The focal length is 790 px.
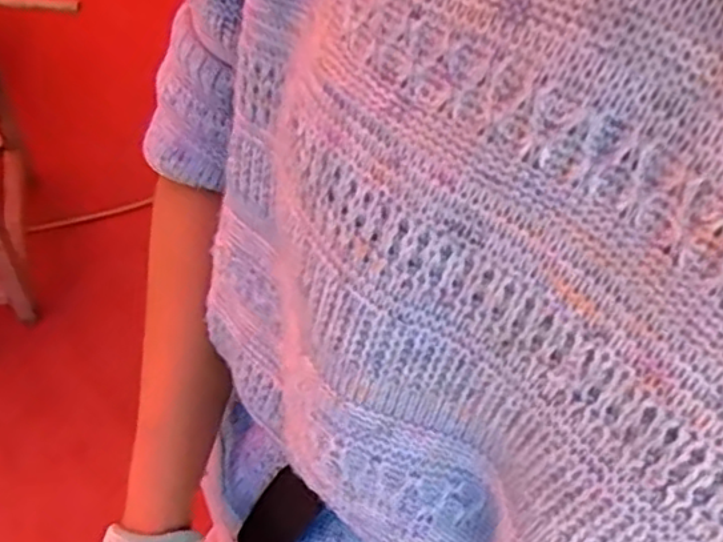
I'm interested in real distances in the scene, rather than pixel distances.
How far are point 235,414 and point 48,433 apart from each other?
970 millimetres

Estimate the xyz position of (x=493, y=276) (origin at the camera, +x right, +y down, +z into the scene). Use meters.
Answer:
(0.029, 0.002, 0.192)

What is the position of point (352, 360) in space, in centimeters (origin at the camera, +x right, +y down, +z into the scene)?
(-0.3, 2.5, 22.4)

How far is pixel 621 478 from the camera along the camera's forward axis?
18.8cm

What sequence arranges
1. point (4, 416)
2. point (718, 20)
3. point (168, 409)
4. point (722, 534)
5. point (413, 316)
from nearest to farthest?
point (718, 20) → point (722, 534) → point (413, 316) → point (168, 409) → point (4, 416)

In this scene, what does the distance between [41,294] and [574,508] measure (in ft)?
4.338

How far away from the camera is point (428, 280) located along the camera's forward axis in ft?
0.662

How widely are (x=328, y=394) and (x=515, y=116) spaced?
101 mm

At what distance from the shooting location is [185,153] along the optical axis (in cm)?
34.2

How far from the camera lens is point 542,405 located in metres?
0.198

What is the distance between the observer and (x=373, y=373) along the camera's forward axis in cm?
22.4

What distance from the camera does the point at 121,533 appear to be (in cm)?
32.7

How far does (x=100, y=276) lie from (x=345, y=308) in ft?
4.205

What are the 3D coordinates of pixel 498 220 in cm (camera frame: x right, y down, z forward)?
(2.9, -1.1, 18.6)

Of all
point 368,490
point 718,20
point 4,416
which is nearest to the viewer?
point 718,20

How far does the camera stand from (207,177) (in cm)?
34.2

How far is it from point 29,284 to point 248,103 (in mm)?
1236

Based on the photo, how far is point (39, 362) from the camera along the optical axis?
4.255ft

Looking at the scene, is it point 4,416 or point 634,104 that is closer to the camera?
point 634,104

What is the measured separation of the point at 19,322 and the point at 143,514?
112.6 cm

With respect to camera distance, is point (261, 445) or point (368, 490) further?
point (261, 445)

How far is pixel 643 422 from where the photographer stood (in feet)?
0.586

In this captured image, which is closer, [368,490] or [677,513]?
[677,513]
